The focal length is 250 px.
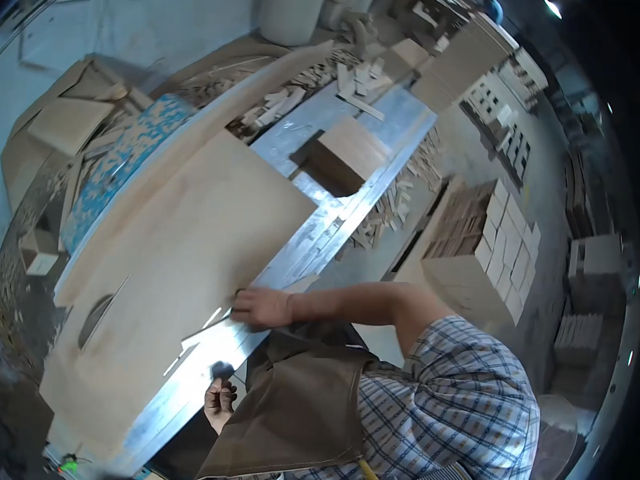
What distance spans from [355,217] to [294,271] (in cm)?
22.5

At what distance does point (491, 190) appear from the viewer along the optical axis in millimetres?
1345

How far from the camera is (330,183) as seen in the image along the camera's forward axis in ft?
2.160

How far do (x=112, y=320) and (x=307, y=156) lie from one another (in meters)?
0.713

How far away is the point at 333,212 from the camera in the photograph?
666 millimetres

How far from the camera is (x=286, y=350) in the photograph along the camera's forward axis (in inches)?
19.91

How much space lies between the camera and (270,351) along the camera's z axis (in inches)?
20.55

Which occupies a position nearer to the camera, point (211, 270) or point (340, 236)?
point (211, 270)

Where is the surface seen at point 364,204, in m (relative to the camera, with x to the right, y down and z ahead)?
(0.127, -0.101, 0.688)

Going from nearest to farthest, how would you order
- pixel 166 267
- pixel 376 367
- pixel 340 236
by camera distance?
pixel 376 367
pixel 166 267
pixel 340 236

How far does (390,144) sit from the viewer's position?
75.9 centimetres

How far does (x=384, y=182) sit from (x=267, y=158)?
1.170 feet

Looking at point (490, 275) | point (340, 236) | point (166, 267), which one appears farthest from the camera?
point (490, 275)

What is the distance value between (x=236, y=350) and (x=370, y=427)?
46.1cm

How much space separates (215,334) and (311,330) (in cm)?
29.5

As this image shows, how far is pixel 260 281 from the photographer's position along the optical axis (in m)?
0.581

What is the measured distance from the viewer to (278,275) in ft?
1.957

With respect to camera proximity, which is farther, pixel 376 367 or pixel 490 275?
pixel 490 275

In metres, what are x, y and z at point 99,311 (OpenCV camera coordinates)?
(-0.599, 0.193, 0.445)

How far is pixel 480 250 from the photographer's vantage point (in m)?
1.095

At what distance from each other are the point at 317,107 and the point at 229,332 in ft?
2.334

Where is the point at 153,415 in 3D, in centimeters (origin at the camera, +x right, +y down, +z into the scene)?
(-45.7, 49.9, 43.5)
